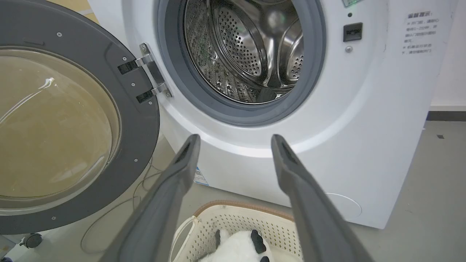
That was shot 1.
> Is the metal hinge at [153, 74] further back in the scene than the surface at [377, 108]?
Yes.
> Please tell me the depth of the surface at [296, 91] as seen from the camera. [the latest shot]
31.9 cm.
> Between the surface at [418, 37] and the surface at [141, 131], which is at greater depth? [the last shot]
The surface at [141, 131].
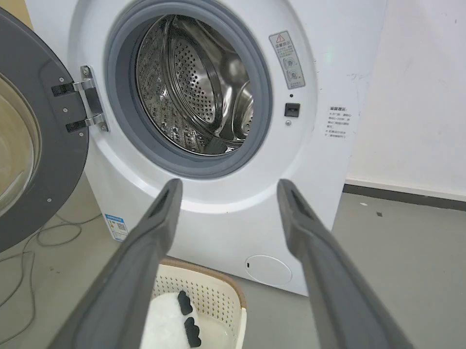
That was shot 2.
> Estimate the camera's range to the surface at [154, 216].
8.6 cm.
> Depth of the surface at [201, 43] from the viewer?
74.1 cm.
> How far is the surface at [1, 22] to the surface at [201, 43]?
51.2 cm.
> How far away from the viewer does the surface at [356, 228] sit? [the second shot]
81.8 cm.
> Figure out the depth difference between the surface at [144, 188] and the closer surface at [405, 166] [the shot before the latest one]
54.3 cm.
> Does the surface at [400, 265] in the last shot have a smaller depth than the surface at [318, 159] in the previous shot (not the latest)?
No.
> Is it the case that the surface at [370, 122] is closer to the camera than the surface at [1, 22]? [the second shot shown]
No.
